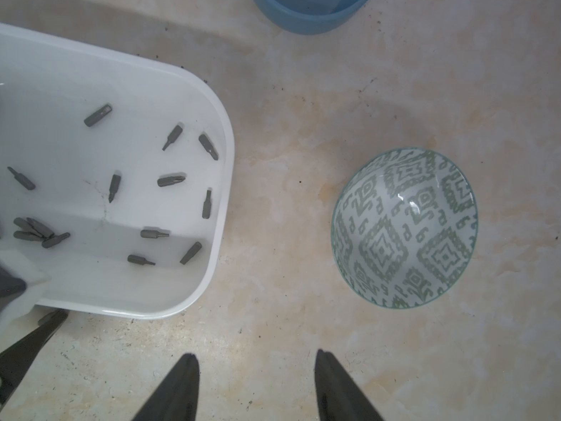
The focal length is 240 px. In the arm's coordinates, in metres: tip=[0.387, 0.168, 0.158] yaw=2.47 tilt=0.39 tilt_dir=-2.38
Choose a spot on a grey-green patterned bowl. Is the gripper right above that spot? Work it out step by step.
Grey-green patterned bowl: pixel (404, 219)
Where the gripper would land: (251, 258)
Gap right in the image ≈ 0.147 m
Gap up in the image ≈ 0.038 m
Image right, in the arm's axes = (cos(yaw), sin(yaw)) = (cos(2.47), sin(2.47)) = (-0.783, 0.622)
Image up, in the arm's axes = (-sin(yaw), cos(yaw)) = (-0.622, -0.783)
Move = gap right · image right + gap up · image up = 0.147 · (-0.783, 0.622) + 0.038 · (-0.622, -0.783) = (-0.139, 0.062) m
Goal = tip + move = (0.387, 0.168) + (-0.139, 0.062) = (0.248, 0.230) m
Length of the move = √((-0.139)² + 0.062²) = 0.152 m
Lined up (within 0.02 m)? 0.152 ≥ 0.02, so no
